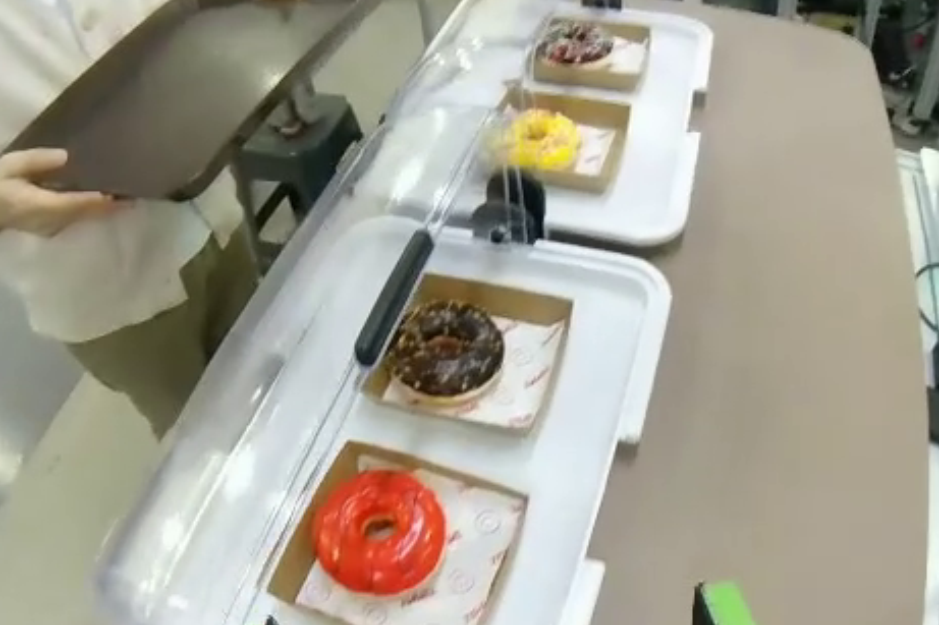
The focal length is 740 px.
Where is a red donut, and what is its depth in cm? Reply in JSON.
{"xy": [377, 530], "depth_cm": 51.4}
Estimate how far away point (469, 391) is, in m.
0.551
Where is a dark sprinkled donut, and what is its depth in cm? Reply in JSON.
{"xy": [447, 353], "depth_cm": 56.9}
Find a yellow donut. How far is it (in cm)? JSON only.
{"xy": [540, 139], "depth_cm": 70.8}
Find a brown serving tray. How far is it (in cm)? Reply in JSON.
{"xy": [151, 123], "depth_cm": 54.3}
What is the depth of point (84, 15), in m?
0.608
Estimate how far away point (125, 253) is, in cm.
80.8
